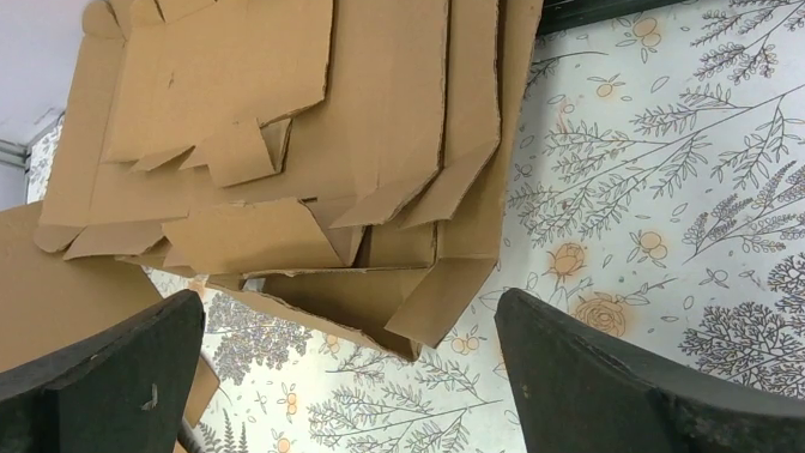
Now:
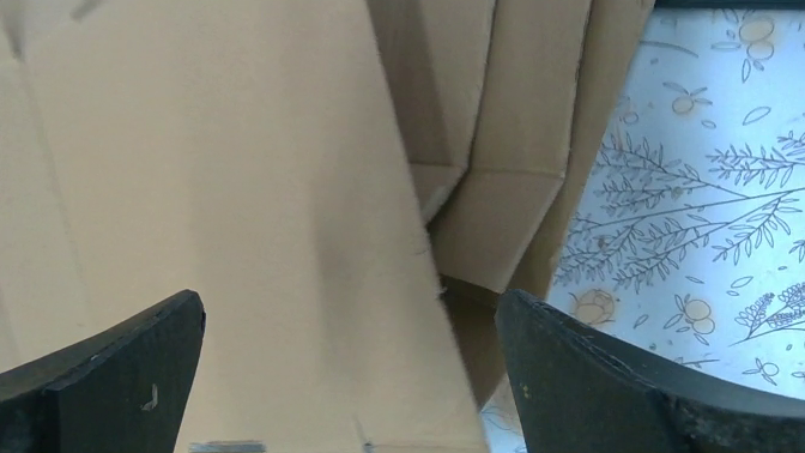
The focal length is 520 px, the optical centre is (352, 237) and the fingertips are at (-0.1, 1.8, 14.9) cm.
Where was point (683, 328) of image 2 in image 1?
[642, 258]
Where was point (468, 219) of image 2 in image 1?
[431, 194]
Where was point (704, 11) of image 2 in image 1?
[605, 23]
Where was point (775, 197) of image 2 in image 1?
[689, 138]
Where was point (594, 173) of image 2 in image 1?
[549, 154]
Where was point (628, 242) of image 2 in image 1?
[584, 200]
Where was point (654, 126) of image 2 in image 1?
[587, 110]
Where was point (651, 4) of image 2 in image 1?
[539, 15]
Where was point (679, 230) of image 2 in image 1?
[622, 181]
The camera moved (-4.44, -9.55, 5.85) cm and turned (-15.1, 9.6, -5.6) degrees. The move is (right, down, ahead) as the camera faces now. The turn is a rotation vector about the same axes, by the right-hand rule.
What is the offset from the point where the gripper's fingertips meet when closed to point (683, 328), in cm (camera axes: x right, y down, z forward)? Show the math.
Match in image 1: (642, 258)
Lens distortion: small
With the camera's turn undone = (642, 258) rotated by (15.1, -9.6, 5.6) degrees = (544, 145)
Shift in y = 145 − 328 = -183 px
Pixels from centre = 145 − 237 = -92 px
Depth = (focal length × move down − pixels from centre × move ahead) ÷ shift = (520 × (-9.55) − (-92) × 5.85) ÷ (-183) = (-4966 − (-538.2)) ÷ (-183) = -4427.8 ÷ (-183) = 24.2 cm
Right of the camera ≈ 15.6 cm
Down from the camera ≈ 4.3 cm
Offset = (right, down, depth) − fingertips = (15.6, 4.3, 24.2) − (-0.1, 1.8, 14.9) = (15.7, 2.5, 9.3) cm
Between the fingers? no
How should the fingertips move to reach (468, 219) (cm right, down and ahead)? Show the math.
Match in image 1: (431, 194)
Lens distortion: small
With the camera's turn undone = (431, 194) rotated by (15.1, -9.6, 5.6) degrees = (356, 55)
Shift in y = 55 − 219 = -164 px
Pixels from centre = 55 − 237 = -182 px
Depth = (focal length × move down − pixels from centre × move ahead) ÷ shift = (520 × (-9.55) − (-182) × 5.85) ÷ (-164) = (-4966 − (-1064.7)) ÷ (-164) = -3901.3 ÷ (-164) = 23.8 cm
Right of the camera = (x − centre x) × depth ÷ focal length = (468 − 352) × 23.8 ÷ 520 = 5.3 cm
Down from the camera = (y − centre y) × depth ÷ focal length = (219 − 237) × 23.8 ÷ 520 = -0.8 cm
Offset = (right, down, depth) − fingertips = (5.3, -0.8, 23.8) − (-0.1, 1.8, 14.9) = (5.4, -2.6, 8.9) cm
Between the fingers? no
